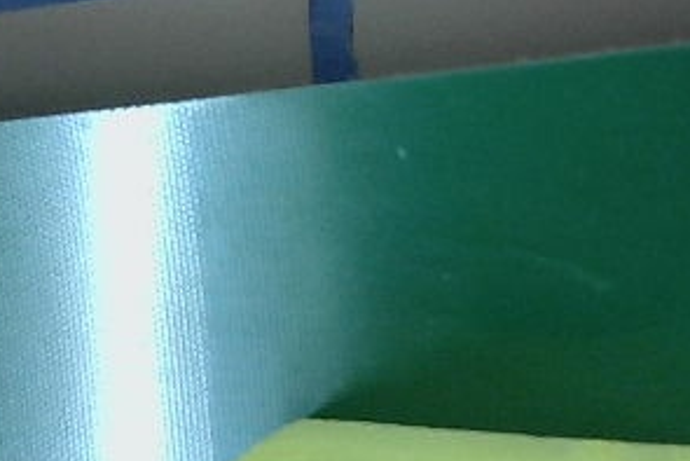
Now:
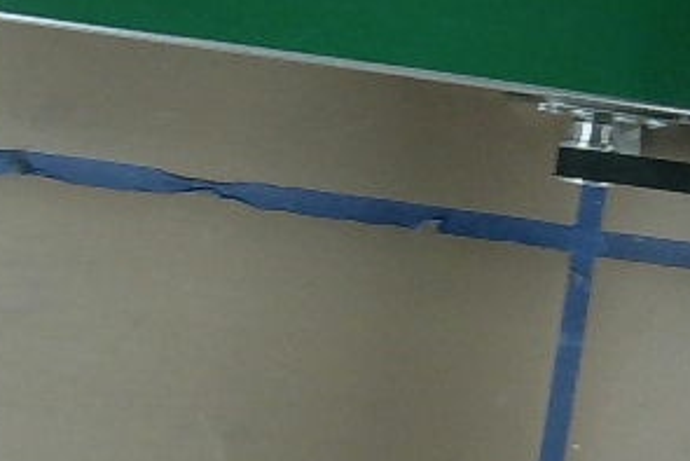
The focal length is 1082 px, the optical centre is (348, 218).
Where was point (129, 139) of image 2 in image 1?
out of view
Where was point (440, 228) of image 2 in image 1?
out of view
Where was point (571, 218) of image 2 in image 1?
out of view
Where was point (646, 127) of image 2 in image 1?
out of view
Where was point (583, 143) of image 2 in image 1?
out of view
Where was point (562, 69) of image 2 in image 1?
out of view
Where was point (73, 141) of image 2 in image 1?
out of view
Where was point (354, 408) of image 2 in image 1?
out of view
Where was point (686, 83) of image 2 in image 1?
out of view
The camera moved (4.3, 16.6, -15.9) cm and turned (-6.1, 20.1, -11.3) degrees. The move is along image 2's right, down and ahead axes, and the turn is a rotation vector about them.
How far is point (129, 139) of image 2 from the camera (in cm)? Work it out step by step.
Match in image 1: out of view, so can't triangulate
Estimated depth ≈ 40.1 cm
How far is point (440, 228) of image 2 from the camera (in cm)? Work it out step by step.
Match in image 1: out of view, so can't triangulate
Estimated depth ≈ 41.1 cm
